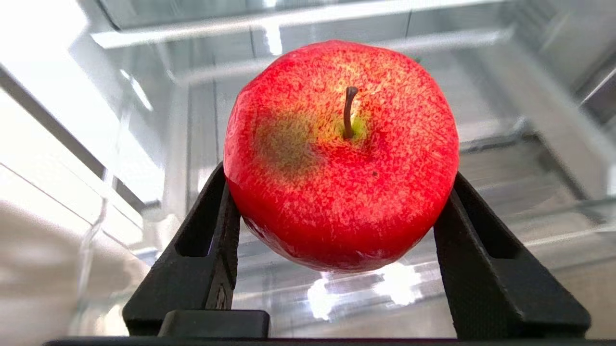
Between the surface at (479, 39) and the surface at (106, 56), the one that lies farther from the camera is the surface at (479, 39).
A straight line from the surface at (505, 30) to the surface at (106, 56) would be 43 centimeters long.
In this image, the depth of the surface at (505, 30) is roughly 37 centimeters.
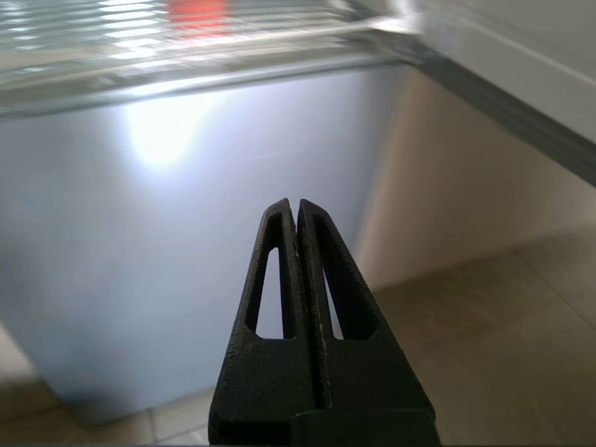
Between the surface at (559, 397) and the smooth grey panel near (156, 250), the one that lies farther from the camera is the surface at (559, 397).
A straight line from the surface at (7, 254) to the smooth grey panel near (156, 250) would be 19 centimeters long.
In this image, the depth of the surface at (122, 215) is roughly 54 centimeters.
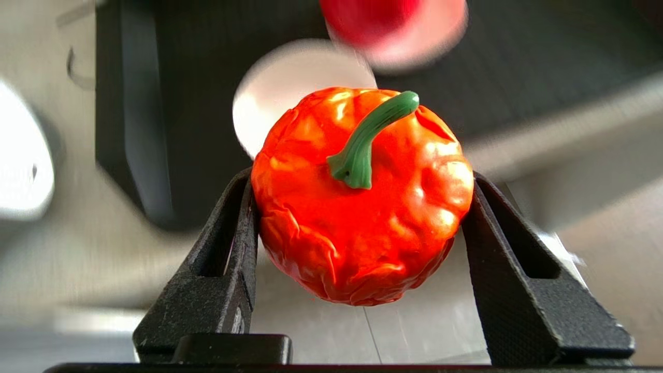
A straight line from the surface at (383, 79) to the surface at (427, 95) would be 4 centimeters long.
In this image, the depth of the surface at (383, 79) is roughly 25 centimeters.
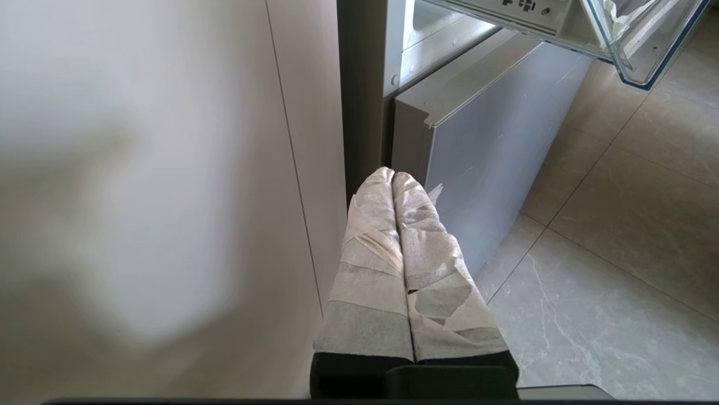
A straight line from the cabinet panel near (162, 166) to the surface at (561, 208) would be 142 centimeters long.
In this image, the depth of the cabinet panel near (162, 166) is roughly 26 centimeters.
